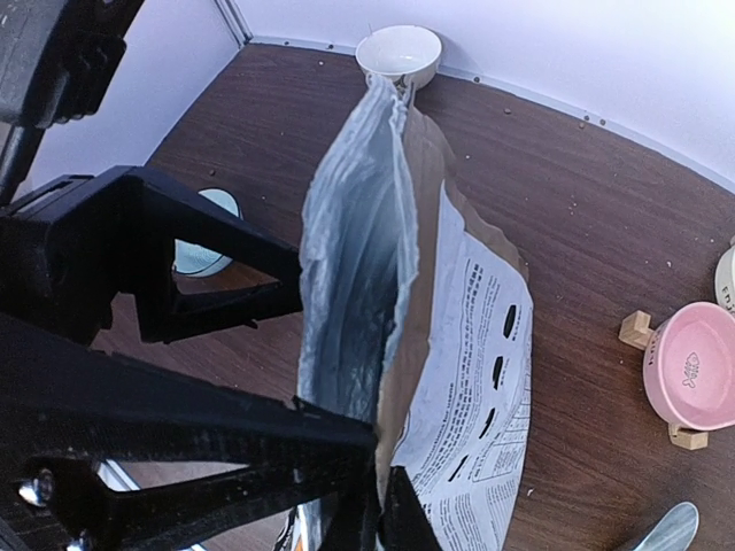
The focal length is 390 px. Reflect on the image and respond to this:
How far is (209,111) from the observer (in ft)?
1.950

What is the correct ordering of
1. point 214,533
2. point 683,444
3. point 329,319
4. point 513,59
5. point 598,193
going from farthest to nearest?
1. point 513,59
2. point 598,193
3. point 683,444
4. point 329,319
5. point 214,533

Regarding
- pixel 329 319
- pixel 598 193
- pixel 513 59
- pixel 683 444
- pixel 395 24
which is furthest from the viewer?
pixel 395 24

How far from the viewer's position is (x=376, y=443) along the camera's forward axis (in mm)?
80

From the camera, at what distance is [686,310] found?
0.297 meters

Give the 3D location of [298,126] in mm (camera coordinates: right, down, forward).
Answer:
(-110, -213, 534)

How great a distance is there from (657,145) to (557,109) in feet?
0.520

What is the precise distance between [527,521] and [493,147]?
0.430 metres

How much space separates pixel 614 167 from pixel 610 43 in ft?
0.527

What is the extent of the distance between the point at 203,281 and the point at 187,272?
50 millimetres

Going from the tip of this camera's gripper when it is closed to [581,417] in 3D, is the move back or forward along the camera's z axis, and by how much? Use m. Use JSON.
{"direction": "forward", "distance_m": 0.241}

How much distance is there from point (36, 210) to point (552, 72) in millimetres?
568

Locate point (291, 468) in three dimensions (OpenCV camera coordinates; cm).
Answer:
(-1.6, 3.8, 6.7)

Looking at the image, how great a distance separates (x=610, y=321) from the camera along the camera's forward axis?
1.181 feet

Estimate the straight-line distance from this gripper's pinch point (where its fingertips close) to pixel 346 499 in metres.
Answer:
0.021

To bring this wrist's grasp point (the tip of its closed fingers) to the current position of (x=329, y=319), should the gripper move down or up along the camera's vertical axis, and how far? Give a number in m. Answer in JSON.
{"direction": "up", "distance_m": 0.043}

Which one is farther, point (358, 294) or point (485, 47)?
point (485, 47)

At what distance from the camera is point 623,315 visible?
1.178 ft

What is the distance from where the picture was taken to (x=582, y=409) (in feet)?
1.100

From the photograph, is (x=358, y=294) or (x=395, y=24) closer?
(x=358, y=294)

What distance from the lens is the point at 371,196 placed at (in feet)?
0.329

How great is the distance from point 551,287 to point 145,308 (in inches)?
14.80

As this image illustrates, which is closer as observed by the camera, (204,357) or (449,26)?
(204,357)

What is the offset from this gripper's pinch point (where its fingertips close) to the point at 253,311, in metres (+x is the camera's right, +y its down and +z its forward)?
(-0.046, -0.040, 0.048)

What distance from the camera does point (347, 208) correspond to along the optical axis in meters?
0.098

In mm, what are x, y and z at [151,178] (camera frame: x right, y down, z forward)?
(-77, -33, 117)

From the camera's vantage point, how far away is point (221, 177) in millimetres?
528
